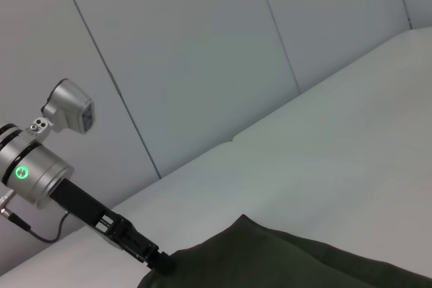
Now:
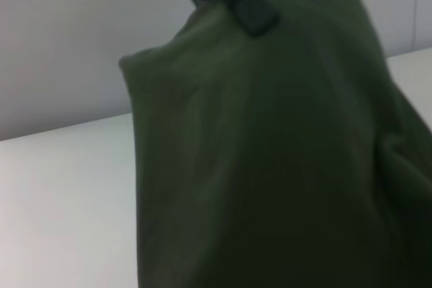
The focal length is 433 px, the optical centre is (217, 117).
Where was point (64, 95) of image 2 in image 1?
[13, 234]
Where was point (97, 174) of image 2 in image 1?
out of view
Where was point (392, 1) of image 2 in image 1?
[268, 62]
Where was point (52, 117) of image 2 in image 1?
[8, 258]
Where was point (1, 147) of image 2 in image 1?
out of view
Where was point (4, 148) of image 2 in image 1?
out of view
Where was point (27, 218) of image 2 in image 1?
out of view
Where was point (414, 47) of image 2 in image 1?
[300, 91]
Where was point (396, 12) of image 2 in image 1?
[274, 69]
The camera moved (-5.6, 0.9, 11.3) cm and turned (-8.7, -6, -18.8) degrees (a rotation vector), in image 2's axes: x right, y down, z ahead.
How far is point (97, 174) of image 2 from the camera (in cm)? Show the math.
Match in image 1: out of view, so can't triangulate
Depth ≈ 51.6 cm
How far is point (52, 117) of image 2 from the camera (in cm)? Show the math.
Match in image 1: (8, 258)
Lens distortion: small
Corrected for the turn = (8, 258) rotated by (8.7, 6, 18.8) degrees = (44, 123)
Disparity in x = 44 − 52 = -8 px, too small to triangulate
Depth ≈ 70.1 cm
